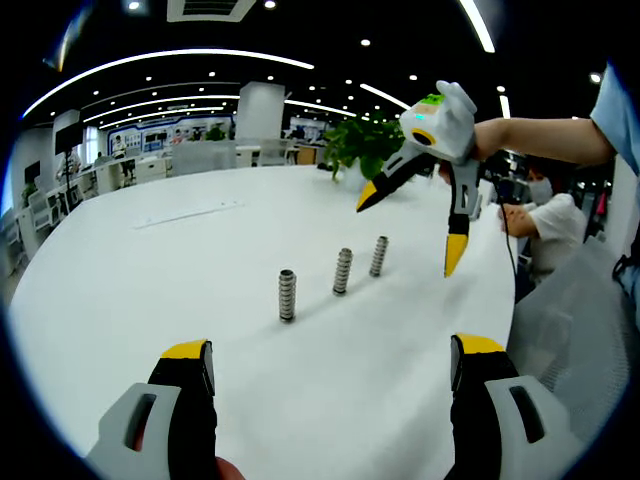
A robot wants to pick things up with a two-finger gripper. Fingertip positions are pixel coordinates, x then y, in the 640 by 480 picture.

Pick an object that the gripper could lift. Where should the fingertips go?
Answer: [[269, 301], [304, 295]]

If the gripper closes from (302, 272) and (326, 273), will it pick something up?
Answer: No

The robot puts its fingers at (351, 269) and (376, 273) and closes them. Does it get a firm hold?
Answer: No

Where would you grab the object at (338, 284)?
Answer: [[328, 271], [355, 275]]

